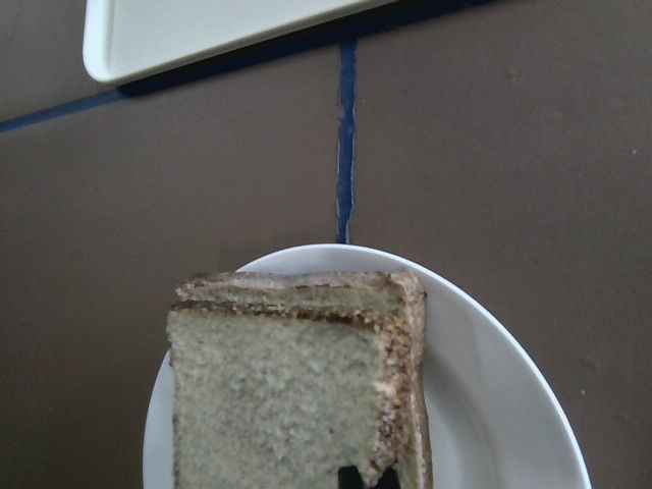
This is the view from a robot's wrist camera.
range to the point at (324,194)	24.8 centimeters.
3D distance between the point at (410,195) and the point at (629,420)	12.5 centimeters.
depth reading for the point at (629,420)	17.2 centimeters.
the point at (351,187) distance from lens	24.1 centimeters.
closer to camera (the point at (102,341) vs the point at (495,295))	The point at (495,295).
